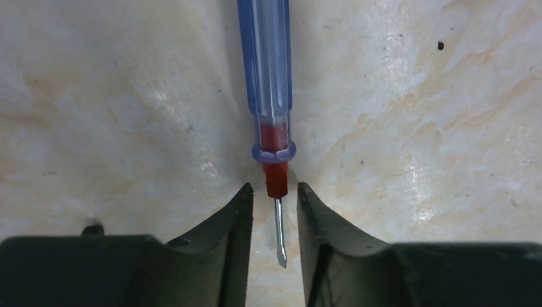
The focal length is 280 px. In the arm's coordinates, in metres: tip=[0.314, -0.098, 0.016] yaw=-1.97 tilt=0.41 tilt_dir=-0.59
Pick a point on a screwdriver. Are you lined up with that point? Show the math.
Screwdriver: at (264, 14)
Going straight down, the gripper lands at: (275, 189)
Error right in the image ≈ -0.005 m
Error up in the image ≈ 0.085 m
Image right, in the arm's axes = (cos(yaw), sin(yaw)) = (cos(-1.97), sin(-1.97)) = (-0.389, -0.921)
Image up, in the arm's axes = (-sin(yaw), cos(yaw)) = (0.921, -0.389)
Move = error right * image right + error up * image up = -0.005 * (-0.389, -0.921) + 0.085 * (0.921, -0.389) = (0.080, -0.028) m
Target = tip + move = (0.314, -0.098) + (0.080, -0.028) = (0.394, -0.126) m
Length of the move = sqrt(0.080^2 + (-0.028)^2) = 0.085 m
Lined up (within 0.02 m)? 0.085 >= 0.02, so no
